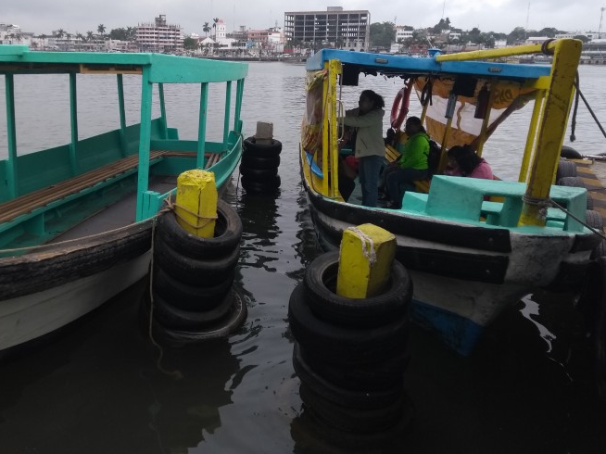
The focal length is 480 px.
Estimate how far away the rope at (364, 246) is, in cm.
358.2
